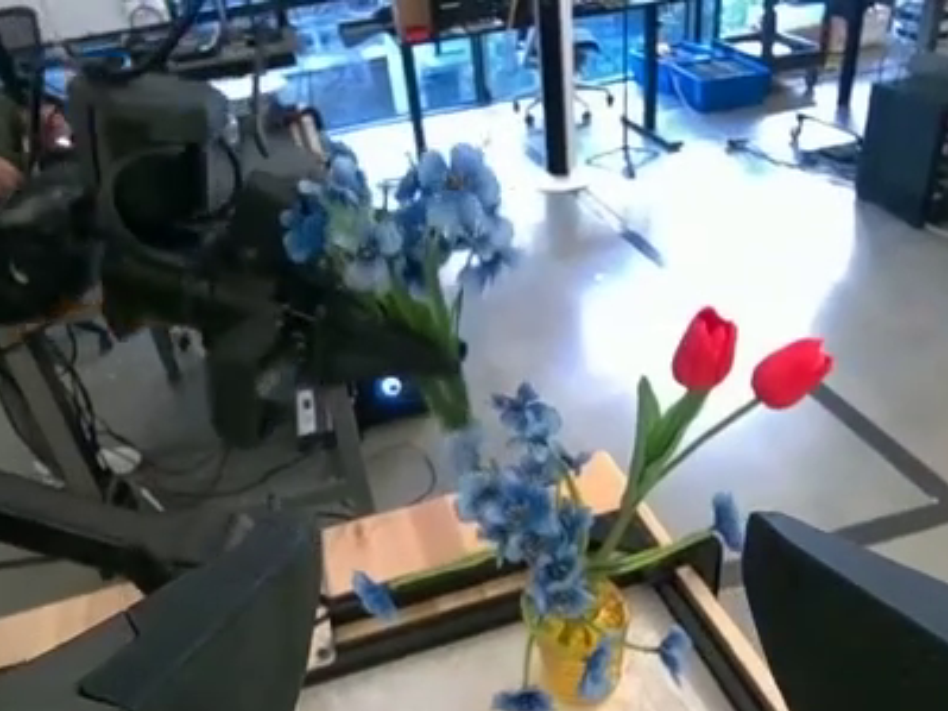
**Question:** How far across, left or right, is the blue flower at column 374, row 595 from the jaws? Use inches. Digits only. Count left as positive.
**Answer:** 3.3

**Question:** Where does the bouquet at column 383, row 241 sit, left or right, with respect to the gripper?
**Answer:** left

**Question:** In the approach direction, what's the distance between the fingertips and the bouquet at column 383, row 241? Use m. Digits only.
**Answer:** 0.286

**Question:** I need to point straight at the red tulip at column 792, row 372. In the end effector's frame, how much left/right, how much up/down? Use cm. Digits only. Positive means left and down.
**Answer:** -16.9, 7.5

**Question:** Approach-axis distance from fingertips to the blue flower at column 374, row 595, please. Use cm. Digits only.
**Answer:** 35.1

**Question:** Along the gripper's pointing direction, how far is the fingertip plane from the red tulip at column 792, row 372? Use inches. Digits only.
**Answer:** 13.0

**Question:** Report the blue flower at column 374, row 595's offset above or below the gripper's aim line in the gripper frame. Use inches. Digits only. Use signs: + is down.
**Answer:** 9.4

